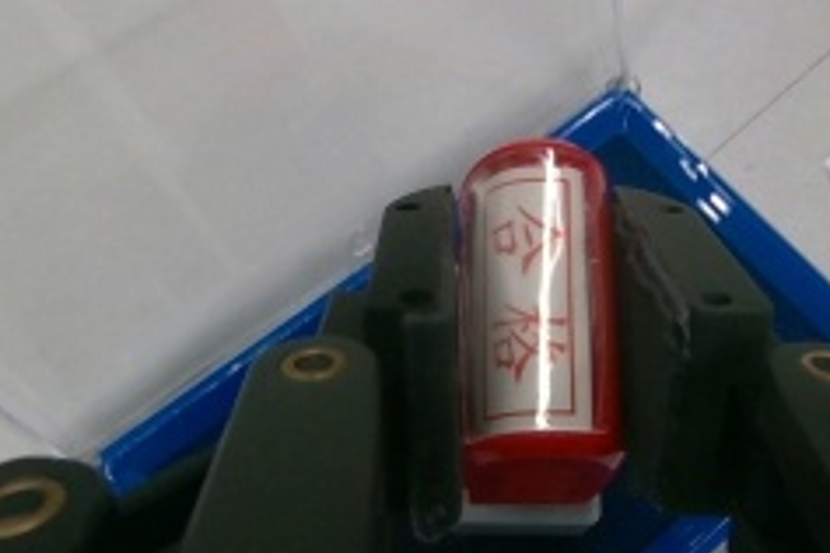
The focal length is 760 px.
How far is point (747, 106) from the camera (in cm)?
18.3
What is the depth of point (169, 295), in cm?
16.6
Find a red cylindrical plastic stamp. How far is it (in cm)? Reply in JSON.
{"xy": [544, 439], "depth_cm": 9.6}
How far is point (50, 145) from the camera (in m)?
0.179
